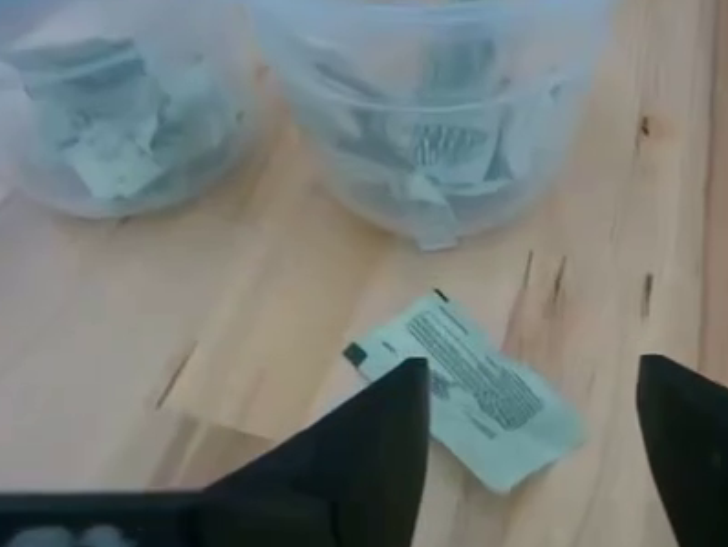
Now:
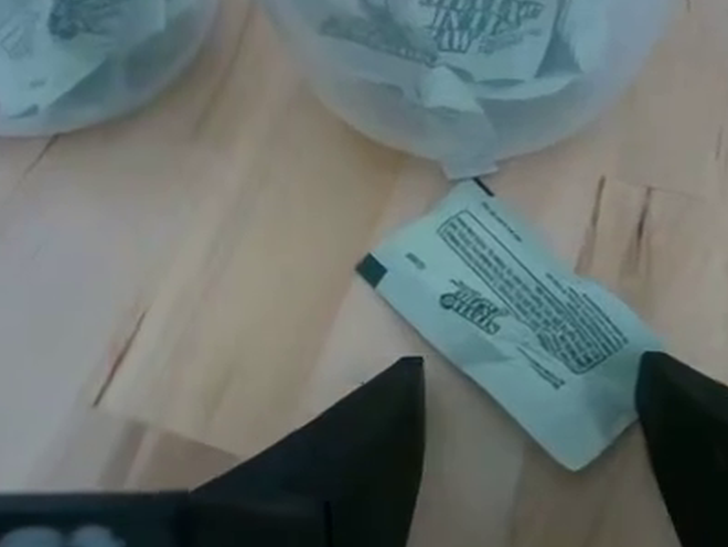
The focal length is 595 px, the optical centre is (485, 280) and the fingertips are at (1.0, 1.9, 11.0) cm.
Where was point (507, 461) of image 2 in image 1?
[450, 500]
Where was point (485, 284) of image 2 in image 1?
[441, 365]
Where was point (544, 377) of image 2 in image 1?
[482, 431]
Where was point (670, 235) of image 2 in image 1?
[577, 290]
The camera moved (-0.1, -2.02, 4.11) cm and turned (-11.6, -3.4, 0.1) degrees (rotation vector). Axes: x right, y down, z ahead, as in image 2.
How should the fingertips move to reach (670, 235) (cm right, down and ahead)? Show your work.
Match in image 1: (577, 290)
Lens distortion: small
Corrected for the turn = (577, 290) rotated by (11.6, 3.4, -0.1) degrees = (616, 167)
Disparity in y = 167 - 235 = -68 px
Pixels from centre = 167 - 280 = -113 px
Depth = (focal length × move down - pixels from centre × move ahead) / disparity = (595 × (-2.02) - (-113) × 4.11) / (-68) = (-1201.9 - (-464.43)) / (-68) = -737.47 / (-68) = 10.8 cm
Right of the camera = (x - centre x) × depth / focal length = (670 - 485) × 10.8 / 595 = 3.4 cm
Down from the camera = (y - centre y) × depth / focal length = (235 - 280) × 10.8 / 595 = -0.8 cm
Offset = (right, down, depth) - fingertips = (3.4, -0.8, 10.8) - (1.0, 1.9, 11.0) = (2.4, -2.7, -0.2) cm
Between the fingers? no
